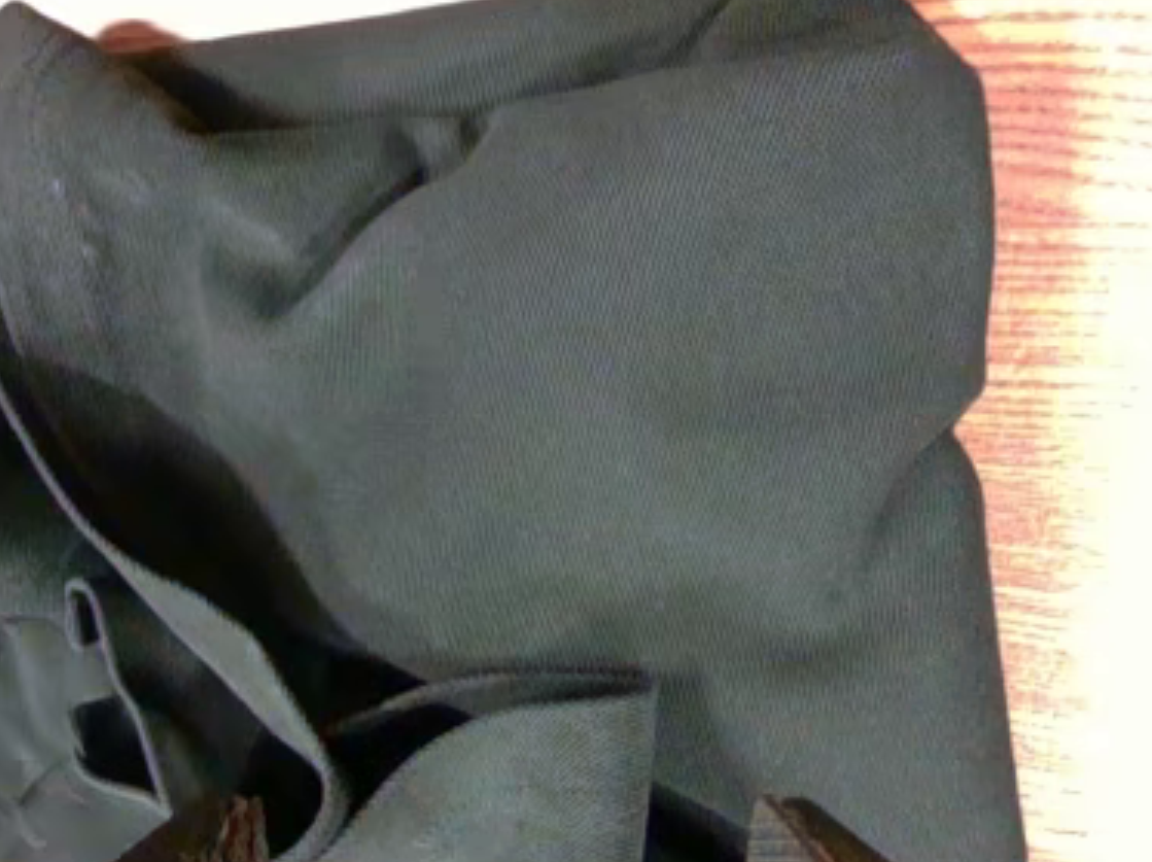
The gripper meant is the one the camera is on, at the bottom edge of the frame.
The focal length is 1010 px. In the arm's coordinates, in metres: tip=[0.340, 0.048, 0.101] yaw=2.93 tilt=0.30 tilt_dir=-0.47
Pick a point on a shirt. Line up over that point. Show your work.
Shirt: pixel (548, 384)
Spot straight below the gripper: (650, 515)
Gap right in the image ≈ -0.018 m
Gap up in the image ≈ 0.021 m
Image right, in the arm's axes = (cos(yaw), sin(yaw)) = (cos(2.93), sin(2.93)) = (-0.978, 0.210)
Image up, in the arm's axes = (-sin(yaw), cos(yaw)) = (-0.210, -0.978)
Move = gap right × image right + gap up × image up = -0.018 × (-0.978, 0.210) + 0.021 × (-0.210, -0.978) = (0.013, -0.024) m
Goal = tip + move = (0.340, 0.048) + (0.013, -0.024) = (0.353, 0.024) m
Length of the move = √(0.013² + (-0.024)²) = 0.027 m
Lined up before the move (within 0.02 m)? 0.027 ≥ 0.02, so no
